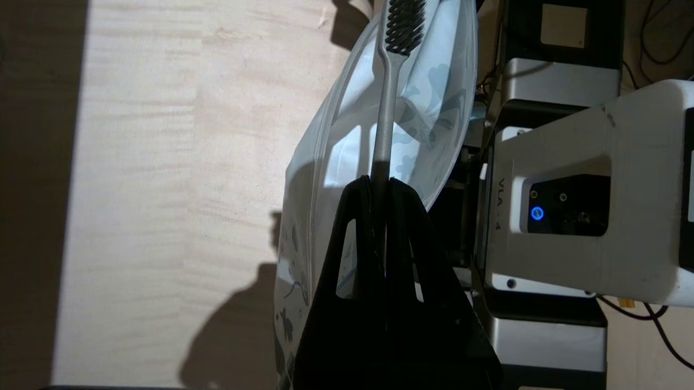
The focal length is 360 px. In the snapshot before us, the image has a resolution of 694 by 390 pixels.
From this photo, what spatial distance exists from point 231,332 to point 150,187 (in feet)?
0.390

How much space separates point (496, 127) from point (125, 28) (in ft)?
1.304

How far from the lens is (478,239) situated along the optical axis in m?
0.469

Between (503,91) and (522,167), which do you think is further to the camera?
(503,91)

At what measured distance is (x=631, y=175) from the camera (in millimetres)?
235

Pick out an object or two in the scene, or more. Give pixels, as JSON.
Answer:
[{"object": "toothbrush", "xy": [387, 102]}]

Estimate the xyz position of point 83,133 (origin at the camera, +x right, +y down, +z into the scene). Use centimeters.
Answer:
(-18.7, -4.3, 25.5)

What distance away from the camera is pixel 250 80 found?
0.270 m

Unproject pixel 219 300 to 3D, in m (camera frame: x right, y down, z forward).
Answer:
(-0.091, 0.076, 0.257)

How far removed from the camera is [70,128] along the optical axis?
0.254m

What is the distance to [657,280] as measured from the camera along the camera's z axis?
0.681 feet

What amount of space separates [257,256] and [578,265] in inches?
9.62

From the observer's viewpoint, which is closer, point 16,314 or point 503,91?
point 16,314

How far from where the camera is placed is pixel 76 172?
252mm

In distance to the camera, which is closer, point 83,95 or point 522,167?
point 83,95

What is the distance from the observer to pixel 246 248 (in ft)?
0.856

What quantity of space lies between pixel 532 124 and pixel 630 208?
23.6cm

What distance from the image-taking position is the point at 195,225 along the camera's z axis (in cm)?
25.8
